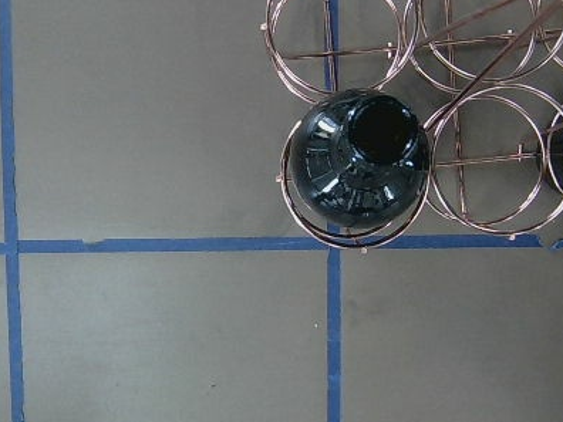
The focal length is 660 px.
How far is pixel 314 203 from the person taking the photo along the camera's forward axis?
1.101ft

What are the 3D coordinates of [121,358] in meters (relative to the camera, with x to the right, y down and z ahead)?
(-0.123, 0.114, 0.508)

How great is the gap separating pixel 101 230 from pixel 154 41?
0.484 ft

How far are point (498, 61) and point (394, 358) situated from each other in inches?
9.17

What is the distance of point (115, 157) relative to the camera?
498 millimetres

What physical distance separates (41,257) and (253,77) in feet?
0.694

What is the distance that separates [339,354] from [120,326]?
16.9cm

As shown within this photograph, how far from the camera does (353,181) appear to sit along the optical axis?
1.029ft

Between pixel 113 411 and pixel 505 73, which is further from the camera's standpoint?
pixel 113 411

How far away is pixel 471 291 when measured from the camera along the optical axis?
493 mm

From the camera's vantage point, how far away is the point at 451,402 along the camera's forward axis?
50.0cm

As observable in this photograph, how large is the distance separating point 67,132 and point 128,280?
0.396 ft

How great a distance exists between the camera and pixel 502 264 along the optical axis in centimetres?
49.1

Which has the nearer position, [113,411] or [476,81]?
[476,81]

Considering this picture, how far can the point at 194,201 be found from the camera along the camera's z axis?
1.633 ft

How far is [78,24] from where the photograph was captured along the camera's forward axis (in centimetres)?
49.2

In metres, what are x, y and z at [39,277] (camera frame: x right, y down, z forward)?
(-0.185, 0.051, 0.507)

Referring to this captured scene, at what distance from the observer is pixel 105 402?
1.678 ft

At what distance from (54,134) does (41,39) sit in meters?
0.071

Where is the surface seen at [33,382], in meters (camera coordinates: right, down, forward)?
(-0.192, 0.133, 0.513)
